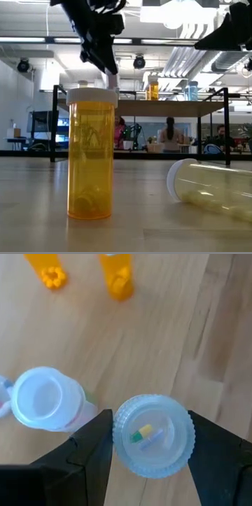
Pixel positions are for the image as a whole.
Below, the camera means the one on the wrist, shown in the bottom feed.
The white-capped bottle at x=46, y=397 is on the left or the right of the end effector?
left
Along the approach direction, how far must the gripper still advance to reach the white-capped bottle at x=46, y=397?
10 millimetres
